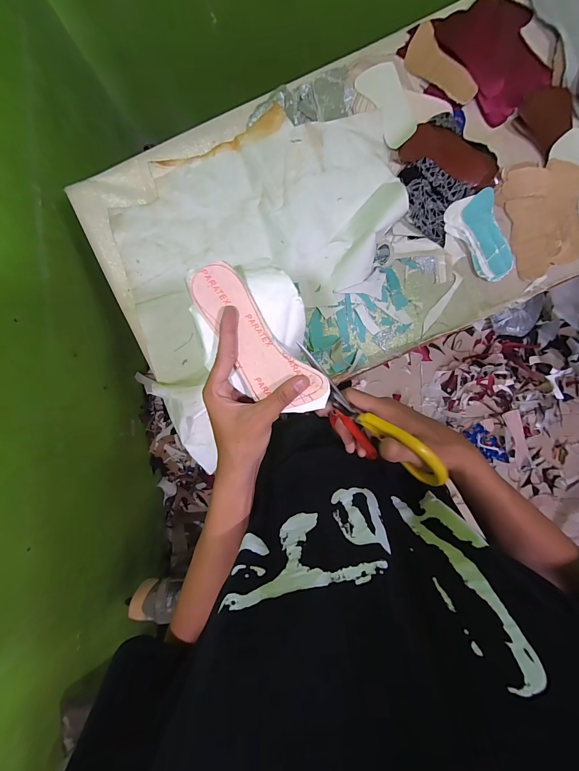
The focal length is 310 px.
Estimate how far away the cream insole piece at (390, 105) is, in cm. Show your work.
Endpoints: (369, 67), (409, 138)
Physical span ≈ 16.0 cm
Span in the image = √((409 − 369)² + (138 − 67)²) = 81 px
Distance from the camera = focal length × physical span / span in the image = 310 × 16.0 / 81 = 61.2 cm
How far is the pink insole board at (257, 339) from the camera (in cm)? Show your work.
Endpoints: (197, 271), (316, 410)
Physical span ≈ 18.0 cm
Span in the image = √((316 − 197)² + (410 − 271)²) = 183 px
Distance from the camera = focal length × physical span / span in the image = 310 × 18.0 / 183 = 30.5 cm
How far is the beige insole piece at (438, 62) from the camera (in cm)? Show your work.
Endpoints: (416, 29), (470, 101)
Physical span ≈ 17.9 cm
Span in the image = √((470 − 416)² + (101 − 29)²) = 90 px
Distance from the camera = focal length × physical span / span in the image = 310 × 17.9 / 90 = 61.7 cm
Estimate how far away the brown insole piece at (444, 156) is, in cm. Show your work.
Endpoints: (405, 142), (498, 174)
Physical span ≈ 19.5 cm
Span in the image = √((498 − 405)² + (174 − 142)²) = 98 px
Distance from the camera = focal length × physical span / span in the image = 310 × 19.5 / 98 = 61.7 cm
